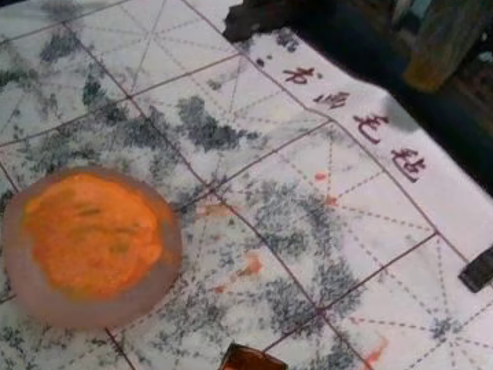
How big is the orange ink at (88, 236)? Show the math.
Physical size ≈ 7.0 cm
Edges: (38, 264), (153, 202)
Apparent size = √((153 - 38)² + (264 - 202)²) = 131 px
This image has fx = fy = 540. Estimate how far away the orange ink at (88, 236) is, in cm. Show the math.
Distance = focal length · physical size / apparent size = 540 · 7.0 / 131 = 28.9 cm
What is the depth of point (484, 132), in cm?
37.2
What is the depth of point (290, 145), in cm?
34.7
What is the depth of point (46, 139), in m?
0.34
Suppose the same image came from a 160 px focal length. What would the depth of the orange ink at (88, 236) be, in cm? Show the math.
Distance = focal length · physical size / apparent size = 160 · 7.0 / 131 = 8.5 cm
